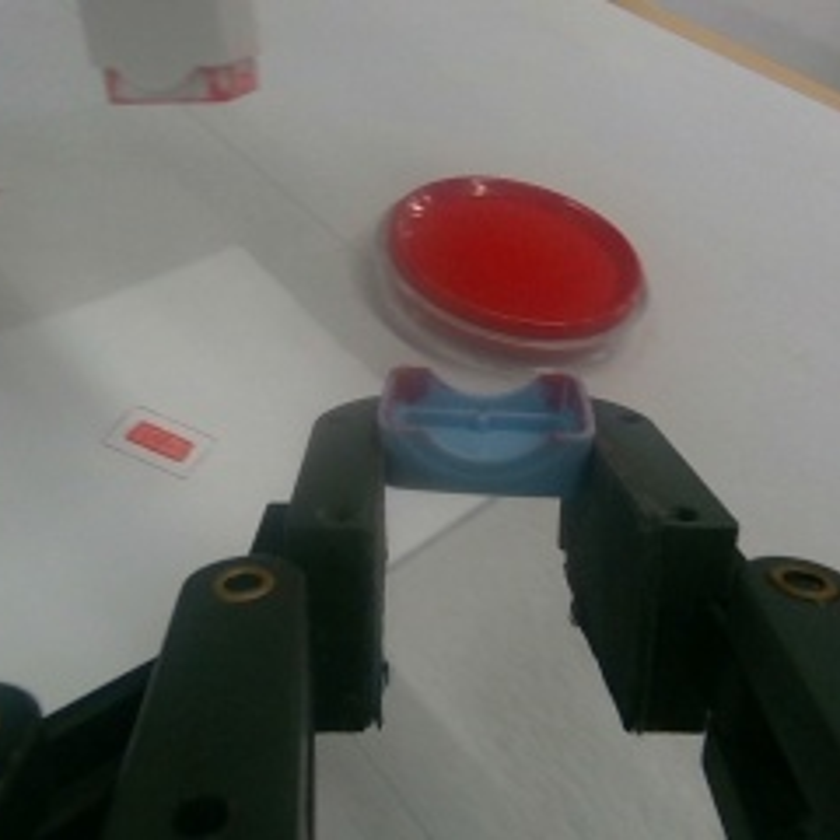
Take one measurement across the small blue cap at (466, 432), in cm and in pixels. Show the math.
True size ≈ 2.3 cm
Edge pixels: (382, 430), (592, 435)
Size in pixels = √((592 − 382)² + (435 − 430)²) = 210 px
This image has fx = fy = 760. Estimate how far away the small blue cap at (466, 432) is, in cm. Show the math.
Depth = focal length × true size ÷ size in pixels = 760 × 2.3 ÷ 210 = 8.3 cm
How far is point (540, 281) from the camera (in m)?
0.21
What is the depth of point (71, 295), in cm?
19.9
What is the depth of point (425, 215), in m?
0.23
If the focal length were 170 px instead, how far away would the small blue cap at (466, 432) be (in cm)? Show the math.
Depth = focal length × true size ÷ size in pixels = 170 × 2.3 ÷ 210 = 1.9 cm
